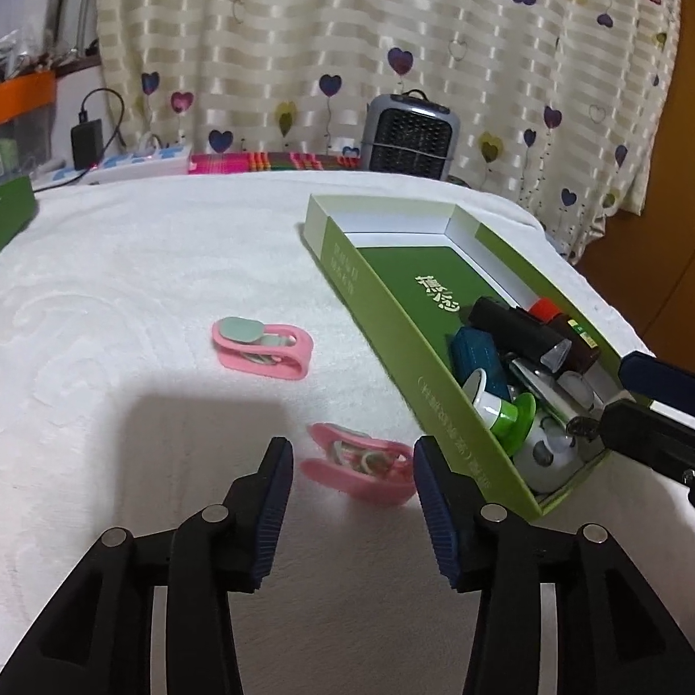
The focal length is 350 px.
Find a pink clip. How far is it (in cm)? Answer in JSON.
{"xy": [391, 486], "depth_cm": 13.1}
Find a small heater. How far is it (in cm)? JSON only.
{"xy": [409, 135], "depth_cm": 36.0}
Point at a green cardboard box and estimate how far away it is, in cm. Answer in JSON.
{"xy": [403, 263], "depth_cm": 25.7}
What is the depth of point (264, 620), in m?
0.093
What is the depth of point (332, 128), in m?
0.564
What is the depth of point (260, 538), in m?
0.071
